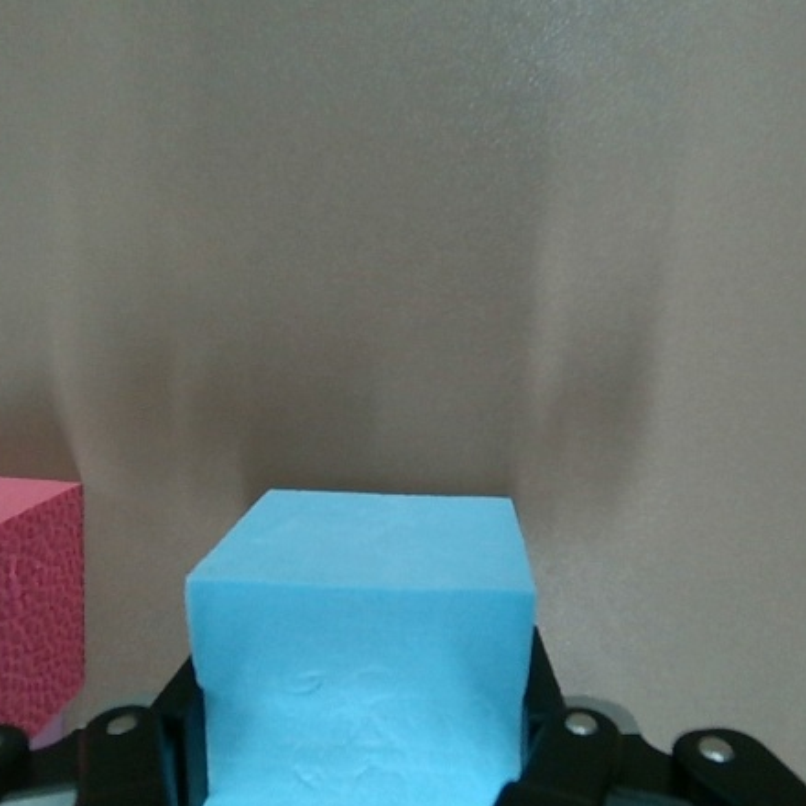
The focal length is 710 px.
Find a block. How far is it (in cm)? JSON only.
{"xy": [361, 625], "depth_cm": 12.1}
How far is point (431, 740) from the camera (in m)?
0.12
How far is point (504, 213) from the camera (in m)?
0.17
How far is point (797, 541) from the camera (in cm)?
17.8
